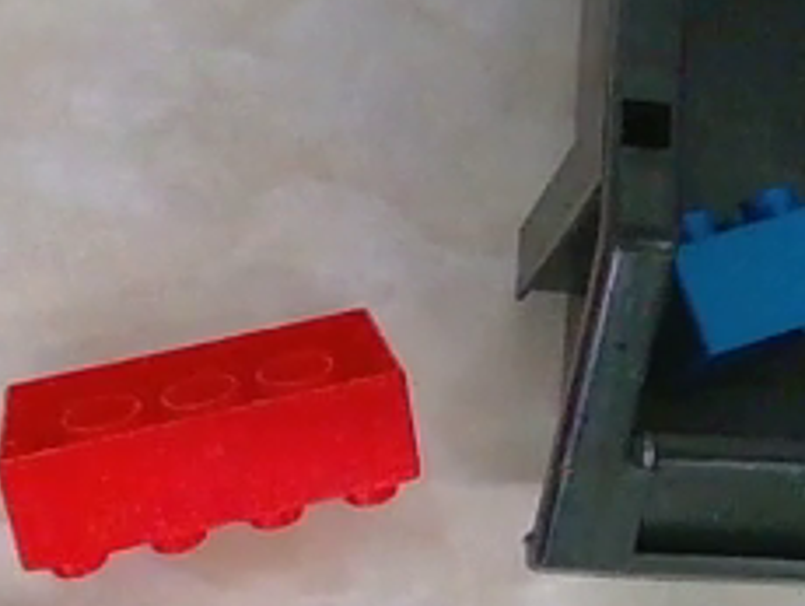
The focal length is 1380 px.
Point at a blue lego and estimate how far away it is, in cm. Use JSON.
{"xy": [778, 274], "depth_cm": 23.1}
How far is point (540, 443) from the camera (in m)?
0.252
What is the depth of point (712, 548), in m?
0.219
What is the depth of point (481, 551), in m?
0.245
